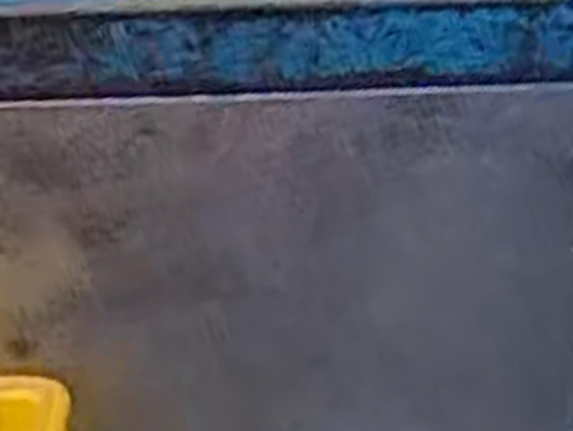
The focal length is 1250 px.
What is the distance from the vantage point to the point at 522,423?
618 mm

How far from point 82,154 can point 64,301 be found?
2.98 inches

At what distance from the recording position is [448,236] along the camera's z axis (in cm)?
55.3

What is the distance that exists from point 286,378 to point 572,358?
0.449 feet

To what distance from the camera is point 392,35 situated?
0.493 meters

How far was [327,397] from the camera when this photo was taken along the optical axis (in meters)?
0.602

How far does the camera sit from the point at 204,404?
59.3 centimetres

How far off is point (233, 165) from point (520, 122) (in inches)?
4.78

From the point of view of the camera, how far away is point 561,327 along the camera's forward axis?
58.8 centimetres

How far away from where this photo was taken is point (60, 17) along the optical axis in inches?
18.87

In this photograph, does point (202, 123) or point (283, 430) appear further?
point (283, 430)

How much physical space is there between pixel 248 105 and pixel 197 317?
0.358 ft

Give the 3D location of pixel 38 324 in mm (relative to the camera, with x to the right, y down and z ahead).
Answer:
(-109, 48, 561)

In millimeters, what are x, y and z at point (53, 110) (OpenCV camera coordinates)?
(-92, -42, 501)

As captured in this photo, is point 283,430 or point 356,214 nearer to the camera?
point 356,214

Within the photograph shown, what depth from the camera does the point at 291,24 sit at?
48.7cm

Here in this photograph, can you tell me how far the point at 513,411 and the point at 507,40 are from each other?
20.4 centimetres

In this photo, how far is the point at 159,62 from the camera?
0.491 meters

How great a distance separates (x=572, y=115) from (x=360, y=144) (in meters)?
0.091

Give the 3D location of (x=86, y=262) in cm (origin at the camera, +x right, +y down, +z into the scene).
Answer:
(-8.6, 2.0, 54.3)
